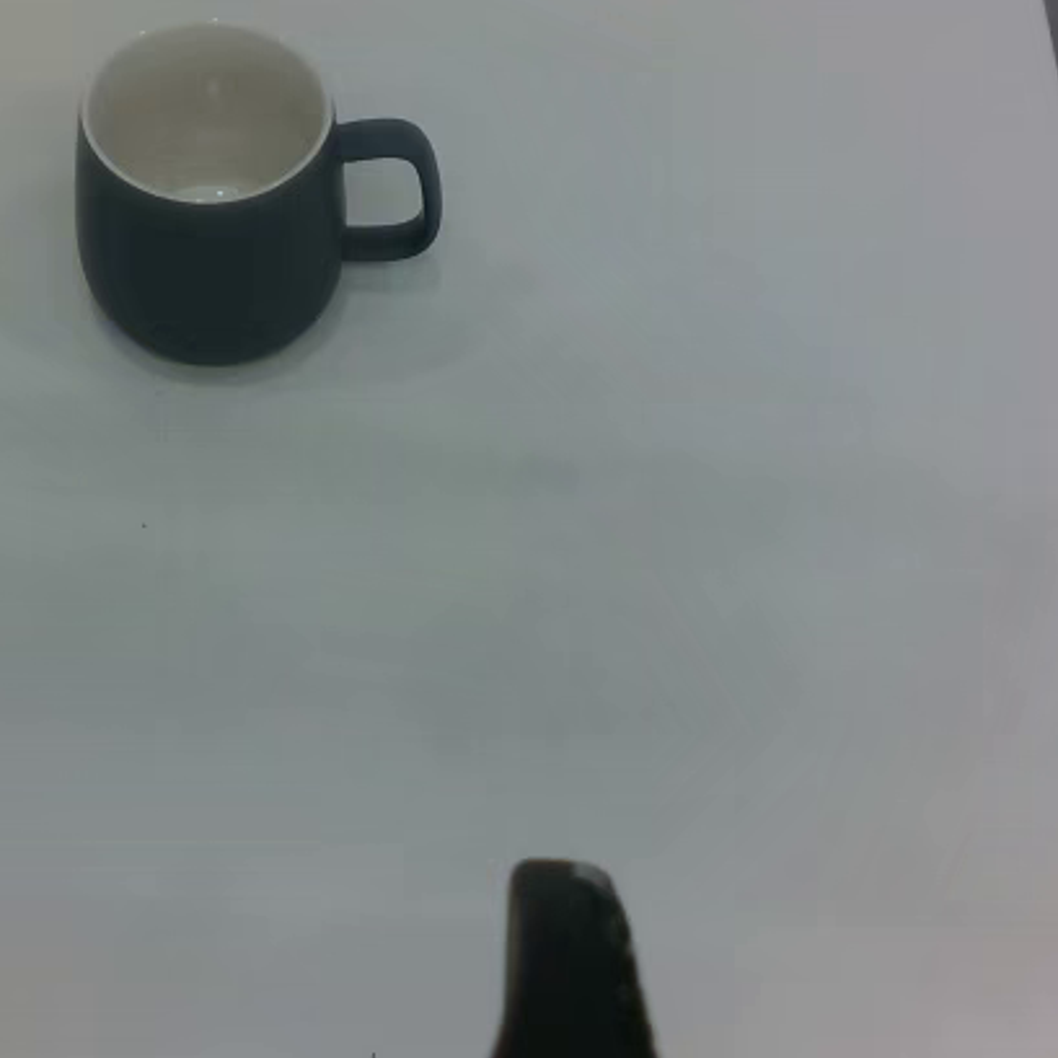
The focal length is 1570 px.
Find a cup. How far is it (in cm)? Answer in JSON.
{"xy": [213, 146], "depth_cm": 56.2}
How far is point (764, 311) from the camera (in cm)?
57.1
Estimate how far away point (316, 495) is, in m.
0.533
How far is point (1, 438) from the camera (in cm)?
54.3
